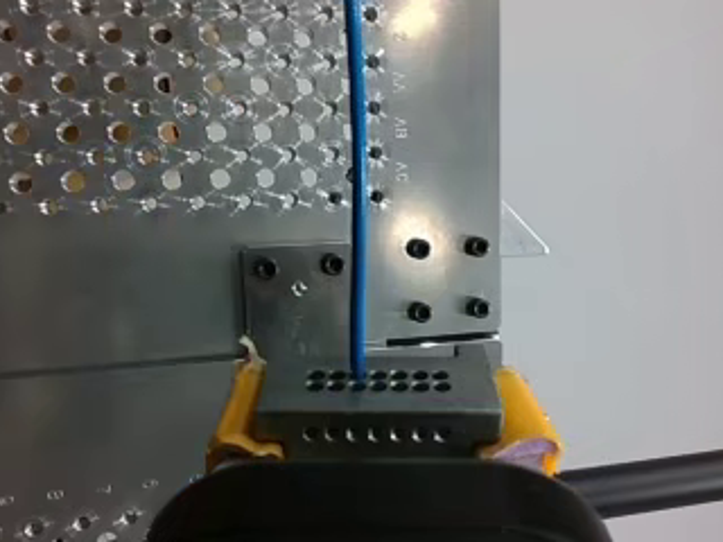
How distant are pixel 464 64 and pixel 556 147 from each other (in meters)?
0.073

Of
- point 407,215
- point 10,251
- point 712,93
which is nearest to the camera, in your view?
point 10,251

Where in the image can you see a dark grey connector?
[378,400]

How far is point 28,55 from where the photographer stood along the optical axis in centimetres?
28.1

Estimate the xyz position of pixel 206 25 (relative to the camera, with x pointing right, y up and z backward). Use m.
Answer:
(-0.066, 0.104, -0.294)

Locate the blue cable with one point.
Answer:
(355, 170)

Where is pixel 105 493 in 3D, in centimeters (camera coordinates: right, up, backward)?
(-11.4, -9.9, -30.3)

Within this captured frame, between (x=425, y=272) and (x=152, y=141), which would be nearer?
(x=152, y=141)

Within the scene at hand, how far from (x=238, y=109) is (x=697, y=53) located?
0.789ft

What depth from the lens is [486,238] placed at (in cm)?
33.0

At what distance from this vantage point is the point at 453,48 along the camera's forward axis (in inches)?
12.48

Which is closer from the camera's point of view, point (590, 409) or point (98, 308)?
point (98, 308)

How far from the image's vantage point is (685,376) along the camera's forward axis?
0.401m

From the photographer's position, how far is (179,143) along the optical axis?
11.63 inches

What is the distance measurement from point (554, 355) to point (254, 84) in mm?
217

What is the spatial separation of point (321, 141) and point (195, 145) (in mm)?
55

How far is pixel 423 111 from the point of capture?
317 mm

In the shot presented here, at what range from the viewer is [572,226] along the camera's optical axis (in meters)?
0.368

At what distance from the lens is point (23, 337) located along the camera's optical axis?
29.0 centimetres
